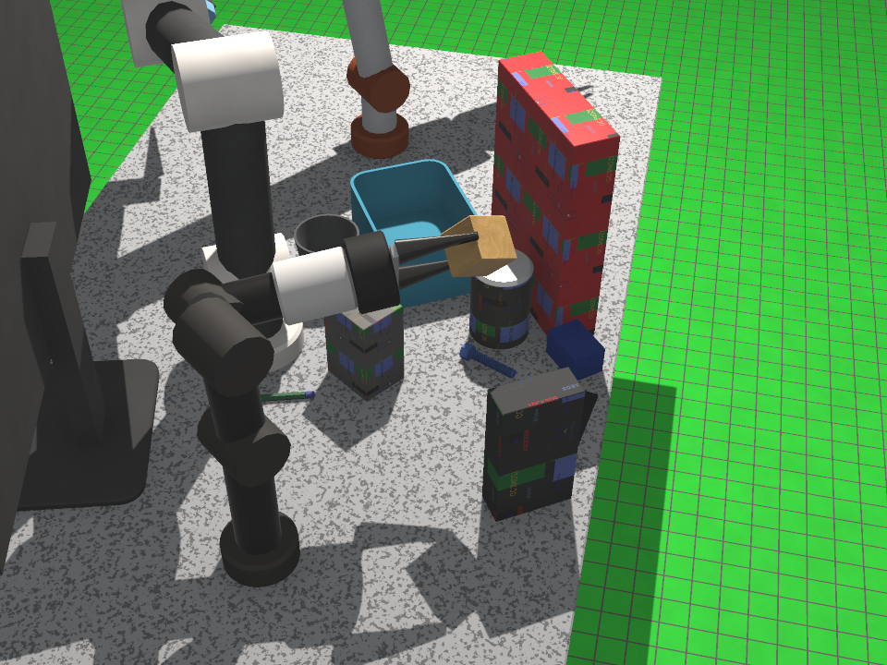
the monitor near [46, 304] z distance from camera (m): 1.18
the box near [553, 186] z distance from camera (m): 1.34
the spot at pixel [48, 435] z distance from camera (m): 1.33
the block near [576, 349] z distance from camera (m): 1.40
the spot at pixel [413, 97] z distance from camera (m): 1.88
